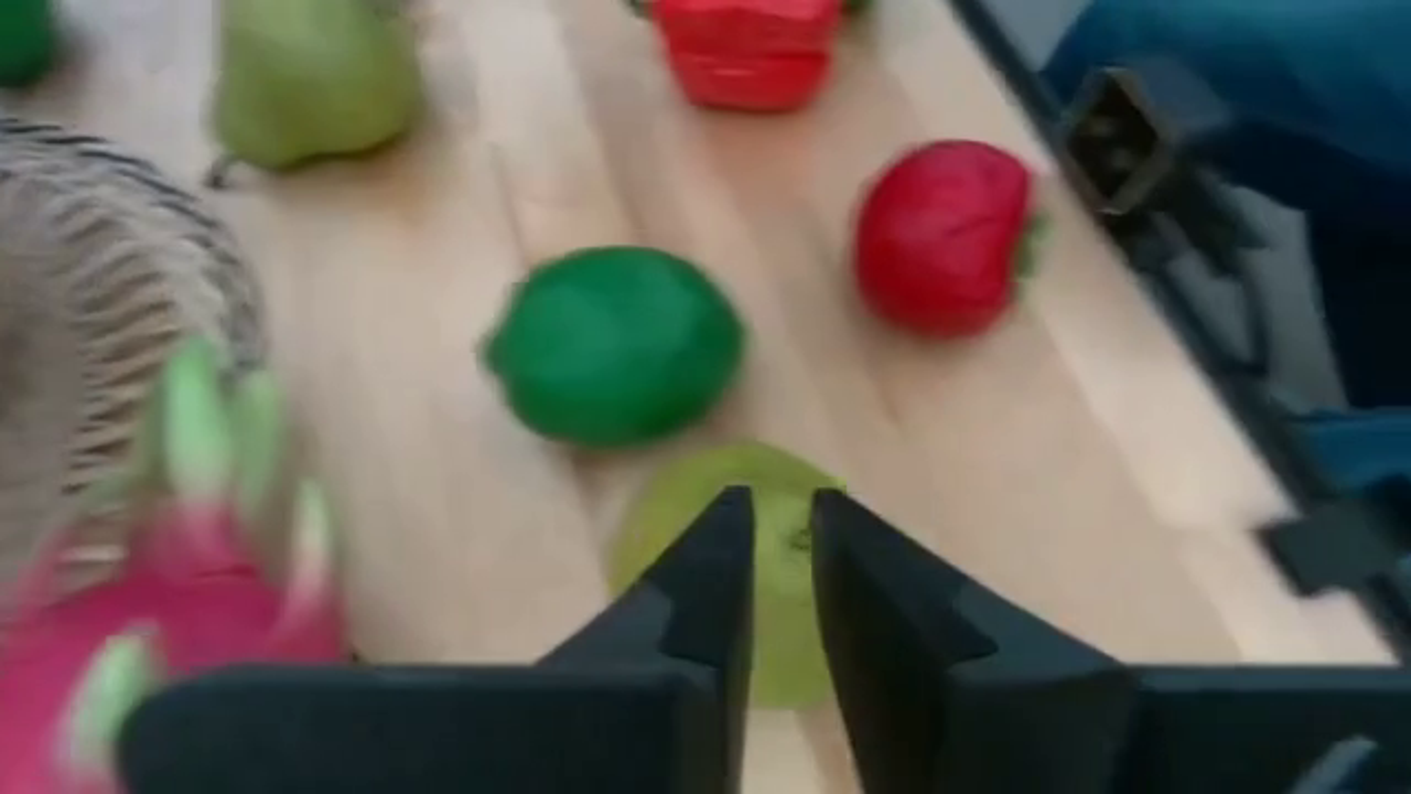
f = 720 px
A grasp on the red pepper near <942, 210> requires a jaw opening of about 0.052 metres.
The dragonfruit near <188, 614> and the red pepper near <942, 210> differ in depth, and the closer of them is the dragonfruit.
